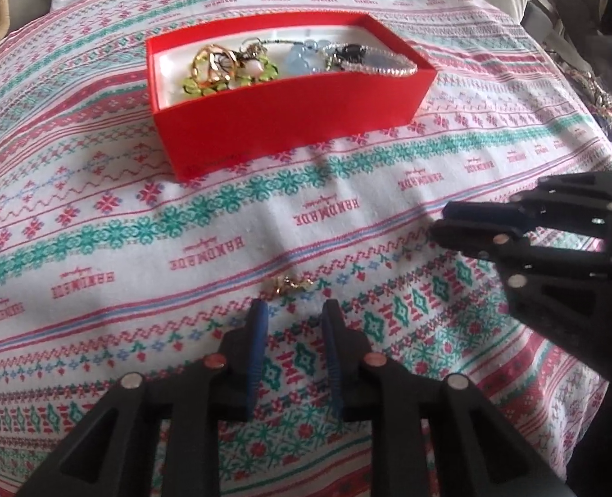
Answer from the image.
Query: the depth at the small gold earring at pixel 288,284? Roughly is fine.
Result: 14 centimeters.
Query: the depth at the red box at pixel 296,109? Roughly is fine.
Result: 14 centimeters.
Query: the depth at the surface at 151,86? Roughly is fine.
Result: 10 centimeters.
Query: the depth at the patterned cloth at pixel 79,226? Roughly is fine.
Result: 12 centimeters.
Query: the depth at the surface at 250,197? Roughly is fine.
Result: 15 centimeters.
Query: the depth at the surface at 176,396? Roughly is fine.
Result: 6 centimeters.
